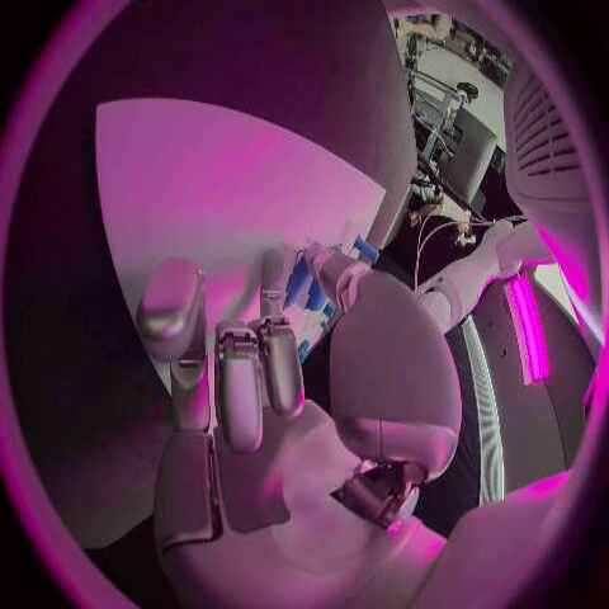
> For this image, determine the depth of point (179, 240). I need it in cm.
6.6
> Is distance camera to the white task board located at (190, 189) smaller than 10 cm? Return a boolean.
True
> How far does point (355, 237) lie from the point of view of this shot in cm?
27.8
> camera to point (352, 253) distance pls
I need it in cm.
29.6
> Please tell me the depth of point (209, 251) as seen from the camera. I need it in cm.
8.4
